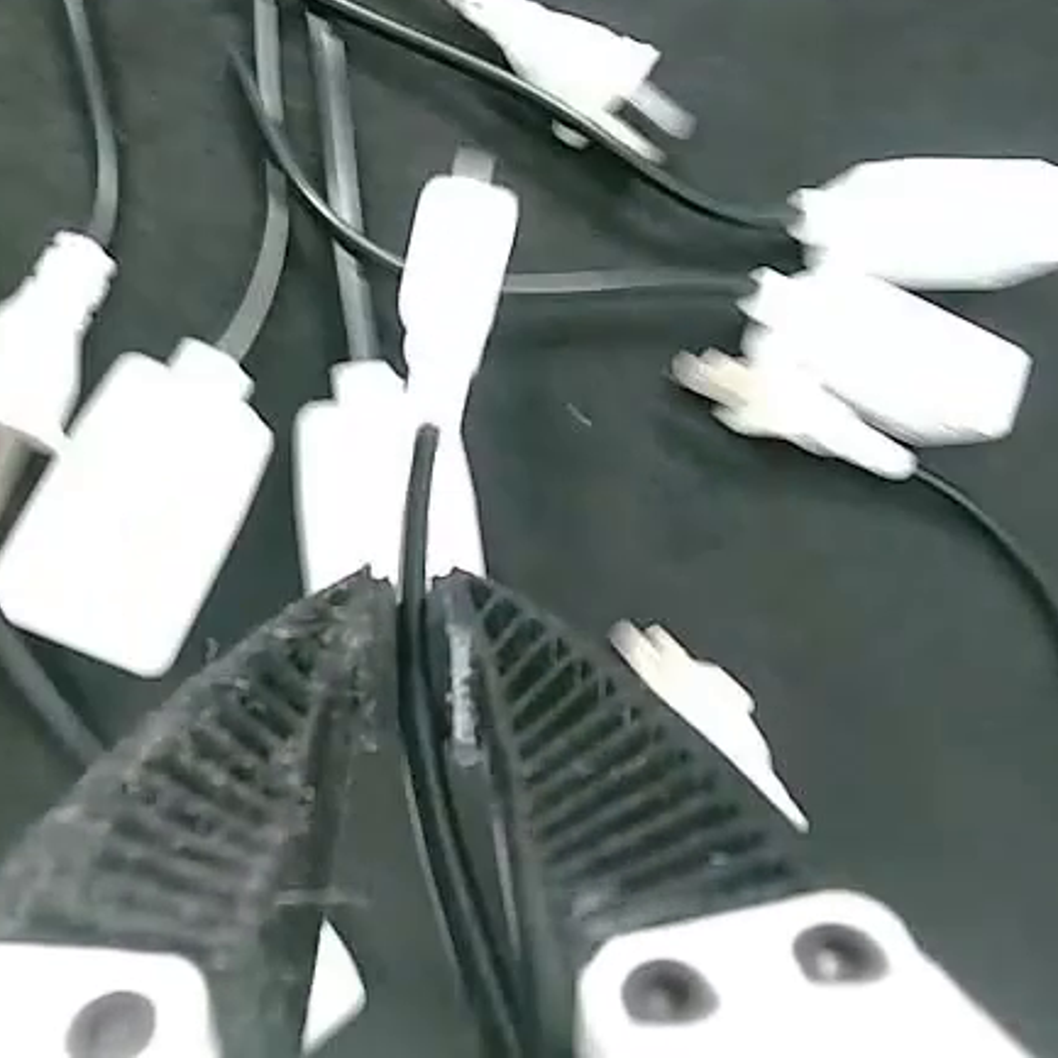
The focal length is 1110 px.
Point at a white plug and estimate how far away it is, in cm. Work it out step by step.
Position in the image: (592, 67)
Edges: (547, 91), (591, 24)
Size in pixels = sqrt((591 - 547)**2 + (91 - 24)**2) = 80 px
Real size ~ 1.6 cm
Distance = focal length * real size / size in pixels = 1110 * 1.6 / 80 = 22.2 cm
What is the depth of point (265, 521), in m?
0.217
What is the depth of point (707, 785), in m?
0.095
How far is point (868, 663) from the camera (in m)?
0.253
